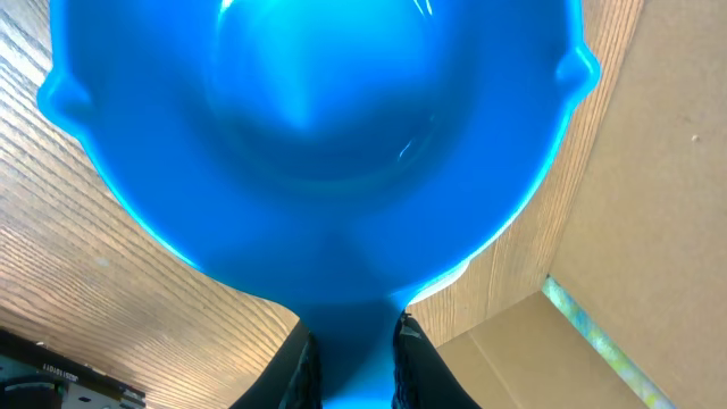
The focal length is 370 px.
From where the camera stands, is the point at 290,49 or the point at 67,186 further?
the point at 67,186

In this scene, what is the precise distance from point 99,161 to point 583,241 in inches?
30.76

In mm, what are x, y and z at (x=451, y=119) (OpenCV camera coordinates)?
(23, -23, 97)

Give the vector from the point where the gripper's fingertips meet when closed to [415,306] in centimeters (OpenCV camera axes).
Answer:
(9.1, 14.8, 57.0)

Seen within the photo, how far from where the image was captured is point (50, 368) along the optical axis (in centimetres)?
37.0

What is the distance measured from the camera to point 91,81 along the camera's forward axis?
0.07 meters

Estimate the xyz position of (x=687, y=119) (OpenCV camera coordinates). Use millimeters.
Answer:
(380, -101, 430)

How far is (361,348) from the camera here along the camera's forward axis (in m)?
0.08

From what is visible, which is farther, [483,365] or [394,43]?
[483,365]

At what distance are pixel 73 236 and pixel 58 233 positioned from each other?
1.1 centimetres

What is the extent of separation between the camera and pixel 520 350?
82.6cm

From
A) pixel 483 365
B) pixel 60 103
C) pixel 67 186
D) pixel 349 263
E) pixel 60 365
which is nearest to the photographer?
pixel 60 103

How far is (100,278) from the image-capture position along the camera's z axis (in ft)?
1.15

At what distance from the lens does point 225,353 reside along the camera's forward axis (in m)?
0.52

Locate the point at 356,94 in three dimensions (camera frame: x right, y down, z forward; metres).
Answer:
(-0.003, -0.032, 0.106)

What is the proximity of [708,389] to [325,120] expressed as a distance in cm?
77.6

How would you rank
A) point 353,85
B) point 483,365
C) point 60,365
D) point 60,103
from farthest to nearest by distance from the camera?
1. point 483,365
2. point 60,365
3. point 353,85
4. point 60,103

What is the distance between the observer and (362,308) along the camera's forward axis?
78 millimetres

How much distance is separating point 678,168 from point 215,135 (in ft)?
1.88

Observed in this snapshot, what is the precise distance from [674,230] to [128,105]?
0.65 m

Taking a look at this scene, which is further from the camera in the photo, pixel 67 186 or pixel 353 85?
pixel 67 186

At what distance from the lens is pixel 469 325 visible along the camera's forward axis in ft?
2.80

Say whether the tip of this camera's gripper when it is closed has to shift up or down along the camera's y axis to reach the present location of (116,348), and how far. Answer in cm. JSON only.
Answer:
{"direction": "down", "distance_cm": 13.0}

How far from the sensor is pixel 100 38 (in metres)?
0.07

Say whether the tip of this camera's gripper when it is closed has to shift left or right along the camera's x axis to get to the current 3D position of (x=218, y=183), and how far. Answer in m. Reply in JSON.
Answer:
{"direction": "left", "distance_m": 0.036}

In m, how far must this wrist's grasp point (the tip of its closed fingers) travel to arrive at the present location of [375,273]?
0.02

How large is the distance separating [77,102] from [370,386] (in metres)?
0.08
